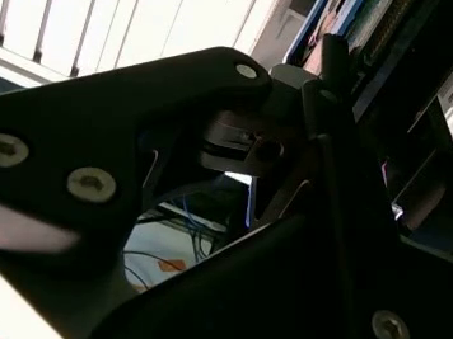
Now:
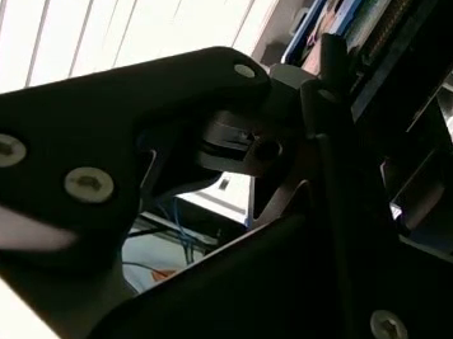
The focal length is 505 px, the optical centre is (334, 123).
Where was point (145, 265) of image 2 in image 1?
[152, 255]
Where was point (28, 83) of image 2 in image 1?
[41, 37]
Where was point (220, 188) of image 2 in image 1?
hidden
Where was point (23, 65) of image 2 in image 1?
[36, 18]
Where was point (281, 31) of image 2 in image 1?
out of view
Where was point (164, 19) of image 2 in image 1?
out of view
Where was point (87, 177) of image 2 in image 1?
on the gripper
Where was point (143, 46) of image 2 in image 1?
out of view
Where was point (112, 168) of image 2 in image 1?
on the gripper
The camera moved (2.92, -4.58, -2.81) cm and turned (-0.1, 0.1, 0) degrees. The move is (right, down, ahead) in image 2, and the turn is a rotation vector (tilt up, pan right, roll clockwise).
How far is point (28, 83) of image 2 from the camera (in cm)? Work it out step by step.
Same point in image 1: (41, 37)
Lens distortion: small
Without the rotation = (41, 37) rotated by (0.1, -0.1, 0) degrees = (40, 36)
Parallax in y = 36 − 83 = -47 px
Pixels from centre = 36 − 123 = -87 px
Depth = (focal length × move down − pixels from centre × move ahead) ÷ parallax = (505 × (-4.58) − (-87) × (-2.81)) ÷ (-47) = (-2312.9 − 244.47) ÷ (-47) = -2557.37 ÷ (-47) = 54.4 cm
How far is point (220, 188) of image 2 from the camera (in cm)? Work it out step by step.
Same point in image 1: hidden, so can't triangulate
Depth ≈ 61.1 cm
